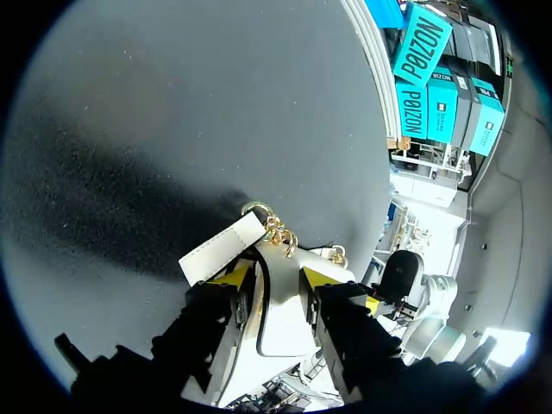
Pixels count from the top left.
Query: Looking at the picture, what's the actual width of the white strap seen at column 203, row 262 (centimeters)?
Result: about 1.7cm
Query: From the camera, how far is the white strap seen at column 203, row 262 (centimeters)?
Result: about 9.5cm
